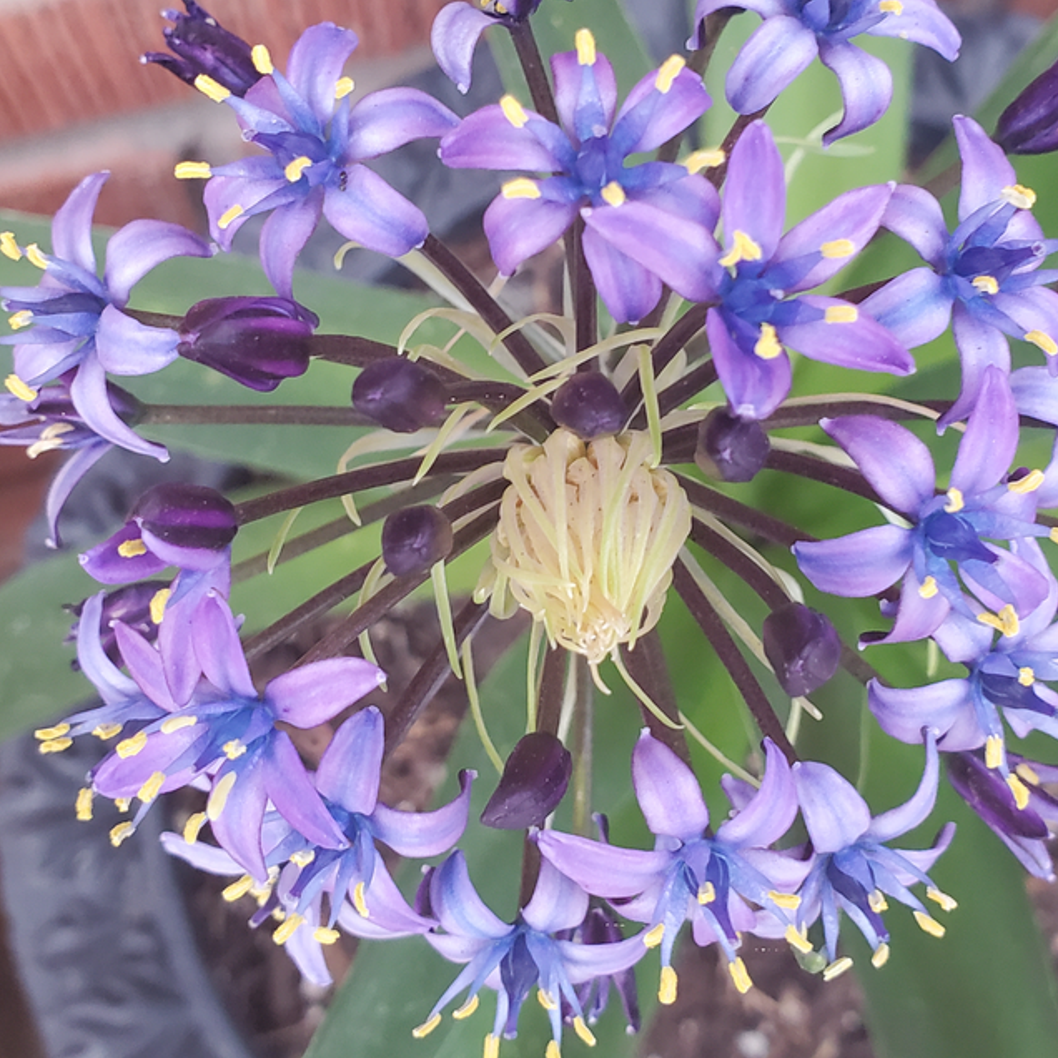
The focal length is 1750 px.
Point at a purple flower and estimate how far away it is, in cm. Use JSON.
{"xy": [762, 275], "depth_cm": 20.0}
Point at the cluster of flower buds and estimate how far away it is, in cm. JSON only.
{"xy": [606, 469], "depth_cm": 22.8}
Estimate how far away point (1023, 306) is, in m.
0.213
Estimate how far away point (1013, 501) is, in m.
0.207
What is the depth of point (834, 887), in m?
0.220
